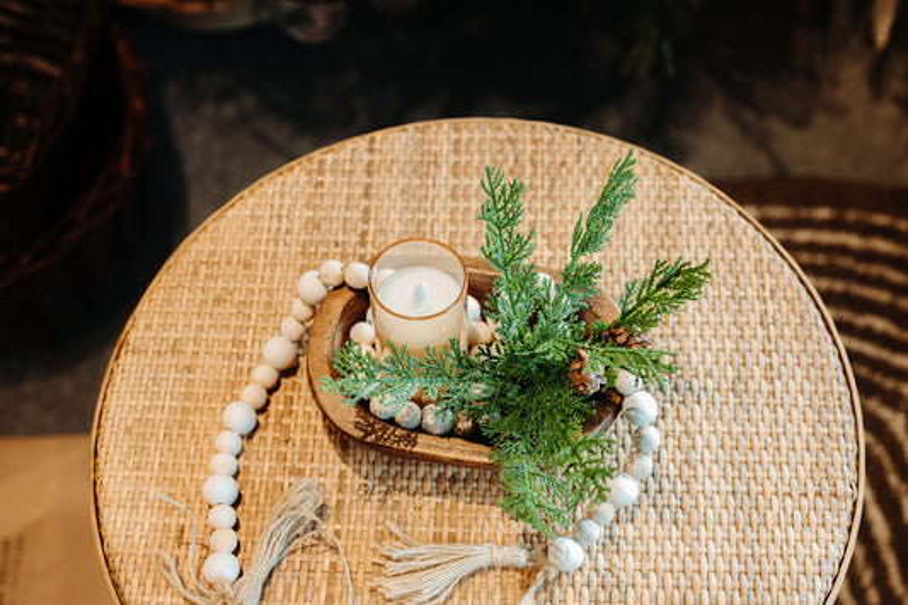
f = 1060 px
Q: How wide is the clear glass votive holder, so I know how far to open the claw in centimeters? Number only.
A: 6.9
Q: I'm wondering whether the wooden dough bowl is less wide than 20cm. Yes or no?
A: Yes.
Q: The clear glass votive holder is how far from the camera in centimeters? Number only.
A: 74.9
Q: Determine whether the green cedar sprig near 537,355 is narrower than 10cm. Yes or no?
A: No.
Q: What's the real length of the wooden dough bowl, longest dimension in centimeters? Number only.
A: 23.5
